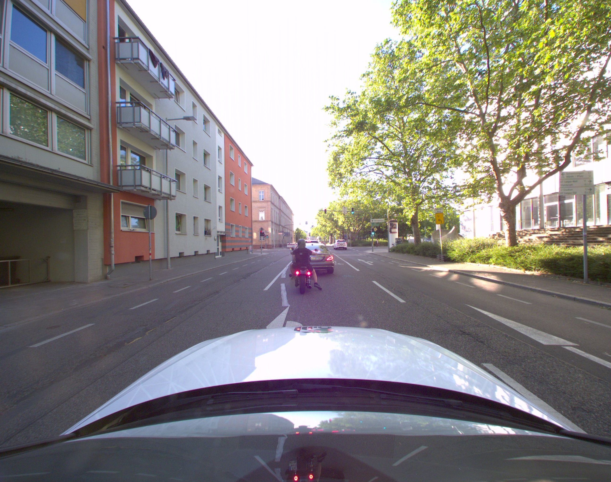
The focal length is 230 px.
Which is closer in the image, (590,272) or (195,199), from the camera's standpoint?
(590,272)

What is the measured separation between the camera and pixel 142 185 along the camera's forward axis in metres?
10.1

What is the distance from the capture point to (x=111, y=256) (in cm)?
948

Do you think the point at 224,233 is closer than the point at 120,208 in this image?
No

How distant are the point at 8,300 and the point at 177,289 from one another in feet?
13.5

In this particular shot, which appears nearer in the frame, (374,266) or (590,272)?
(590,272)

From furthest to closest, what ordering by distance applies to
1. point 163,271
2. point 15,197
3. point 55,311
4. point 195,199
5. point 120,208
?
point 195,199 → point 163,271 → point 120,208 → point 15,197 → point 55,311

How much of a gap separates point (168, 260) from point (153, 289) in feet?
18.6

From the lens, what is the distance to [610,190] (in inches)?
668

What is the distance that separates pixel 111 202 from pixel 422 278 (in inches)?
520

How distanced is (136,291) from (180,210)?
7983mm

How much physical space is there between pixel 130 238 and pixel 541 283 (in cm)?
1637

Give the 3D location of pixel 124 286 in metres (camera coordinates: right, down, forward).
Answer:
(-6.88, 1.73, 8.51)

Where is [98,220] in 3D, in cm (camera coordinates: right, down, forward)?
(-857, -78, 926)

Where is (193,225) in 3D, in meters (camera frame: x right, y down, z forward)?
(-8.44, -0.99, 16.58)

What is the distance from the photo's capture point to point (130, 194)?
10.8 m

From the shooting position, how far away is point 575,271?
25.2 ft

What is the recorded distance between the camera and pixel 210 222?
63.0 ft

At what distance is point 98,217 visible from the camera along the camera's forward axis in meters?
9.30

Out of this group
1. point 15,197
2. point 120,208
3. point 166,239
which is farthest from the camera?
point 166,239

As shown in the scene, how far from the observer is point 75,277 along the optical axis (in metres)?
8.96

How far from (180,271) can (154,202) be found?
12.8 ft

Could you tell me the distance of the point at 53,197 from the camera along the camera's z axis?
8181 millimetres
